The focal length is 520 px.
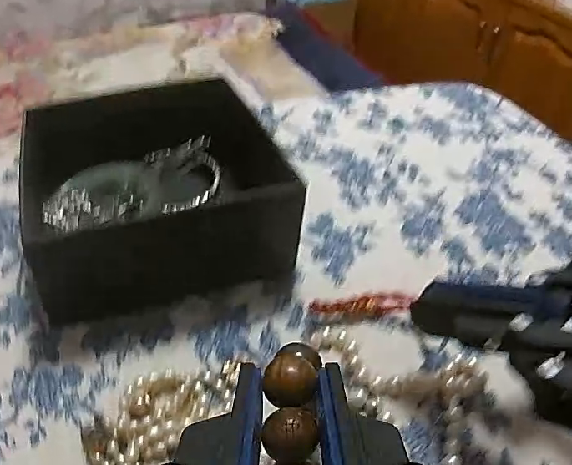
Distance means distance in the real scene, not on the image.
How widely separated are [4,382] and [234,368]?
0.106 metres

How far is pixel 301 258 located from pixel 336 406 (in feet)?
0.582

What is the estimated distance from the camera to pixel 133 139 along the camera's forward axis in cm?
31.2

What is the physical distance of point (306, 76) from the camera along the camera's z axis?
46.50 inches

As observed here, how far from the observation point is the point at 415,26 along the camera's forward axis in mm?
1670

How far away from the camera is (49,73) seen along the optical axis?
1112 mm

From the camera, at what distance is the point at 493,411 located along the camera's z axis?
0.213 meters

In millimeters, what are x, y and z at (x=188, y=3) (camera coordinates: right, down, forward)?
(-421, -988, 2039)

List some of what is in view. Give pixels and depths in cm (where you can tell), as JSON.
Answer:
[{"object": "wooden cabinet", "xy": [509, 38], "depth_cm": 135.5}, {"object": "brown wooden bead bracelet", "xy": [290, 377]}, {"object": "black box", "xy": [159, 194], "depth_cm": 28.5}]

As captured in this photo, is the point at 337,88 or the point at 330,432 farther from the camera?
the point at 337,88

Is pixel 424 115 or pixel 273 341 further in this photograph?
pixel 424 115

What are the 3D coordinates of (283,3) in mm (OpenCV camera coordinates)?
(-11, -884, 1850)

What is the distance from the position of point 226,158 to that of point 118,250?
0.441ft

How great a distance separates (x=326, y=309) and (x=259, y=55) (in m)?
1.108

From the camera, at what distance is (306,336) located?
0.784 feet

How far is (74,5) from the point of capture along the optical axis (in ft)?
5.939

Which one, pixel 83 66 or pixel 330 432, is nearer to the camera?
pixel 330 432

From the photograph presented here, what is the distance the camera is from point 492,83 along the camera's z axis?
1462mm
